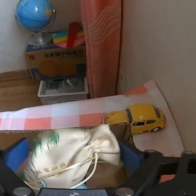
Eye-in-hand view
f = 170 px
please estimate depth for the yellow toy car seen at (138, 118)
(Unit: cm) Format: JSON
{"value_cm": 29.4}

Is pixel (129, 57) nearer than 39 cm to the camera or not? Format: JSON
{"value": false}

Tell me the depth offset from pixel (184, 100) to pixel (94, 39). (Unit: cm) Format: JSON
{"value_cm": 35.8}

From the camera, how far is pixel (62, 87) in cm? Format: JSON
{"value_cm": 100.9}

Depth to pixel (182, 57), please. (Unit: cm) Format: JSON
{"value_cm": 29.0}

